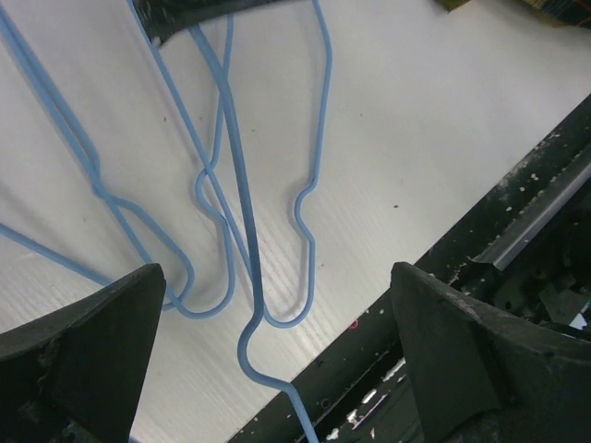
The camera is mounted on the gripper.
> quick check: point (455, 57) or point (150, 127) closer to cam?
point (150, 127)
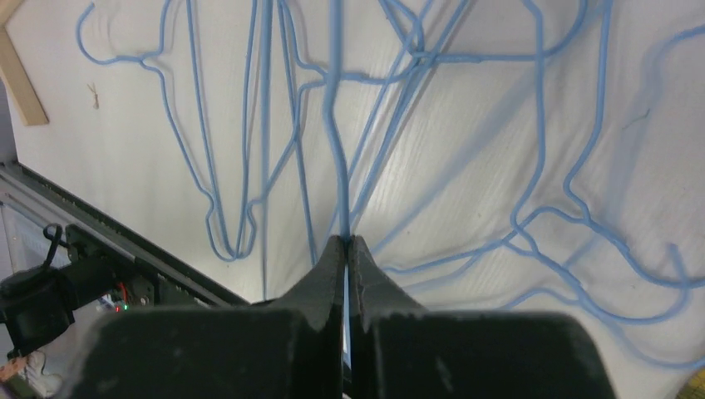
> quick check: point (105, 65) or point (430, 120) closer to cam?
point (430, 120)
